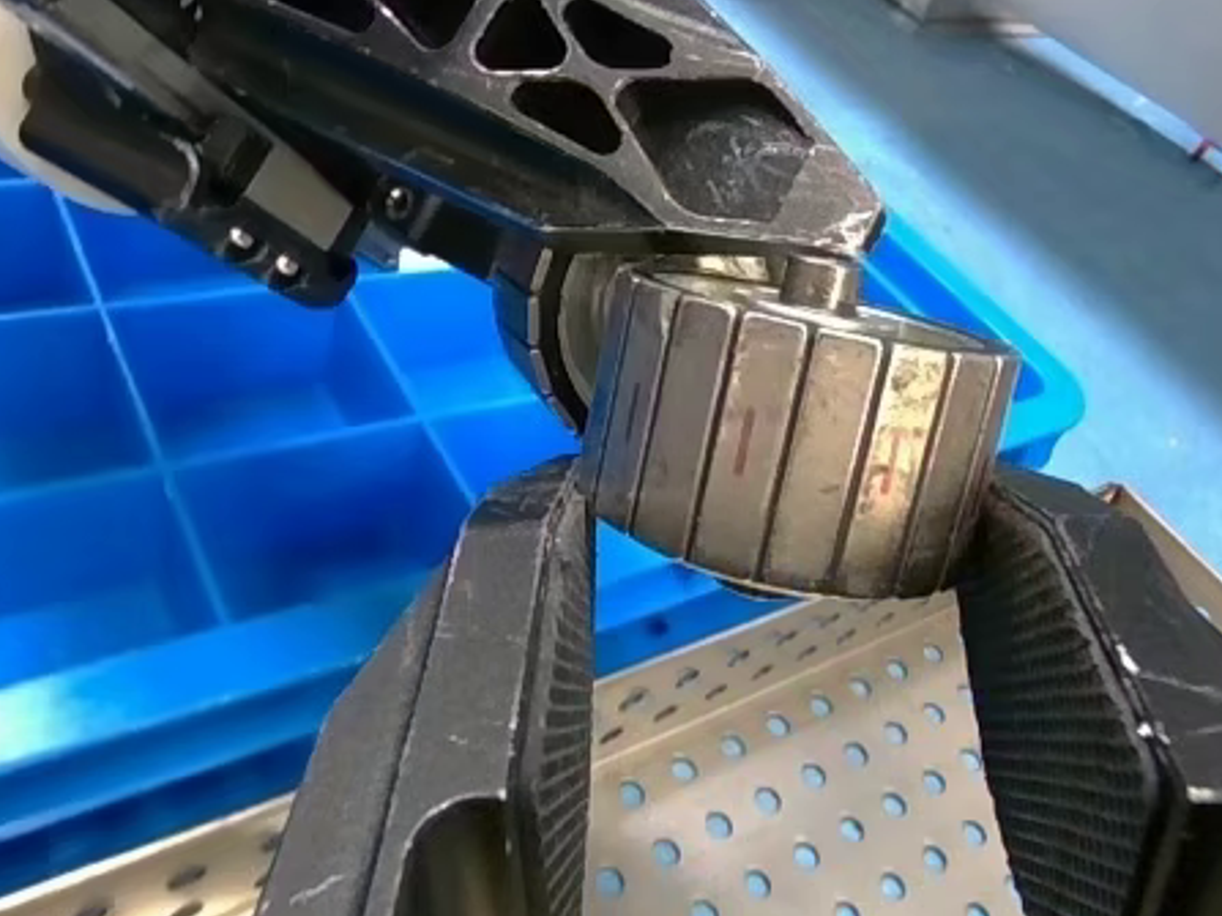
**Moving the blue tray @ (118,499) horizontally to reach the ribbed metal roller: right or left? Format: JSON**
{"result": "right"}

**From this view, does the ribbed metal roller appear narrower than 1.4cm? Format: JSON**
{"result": false}

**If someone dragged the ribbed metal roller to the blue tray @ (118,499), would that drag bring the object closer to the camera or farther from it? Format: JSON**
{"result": "farther"}

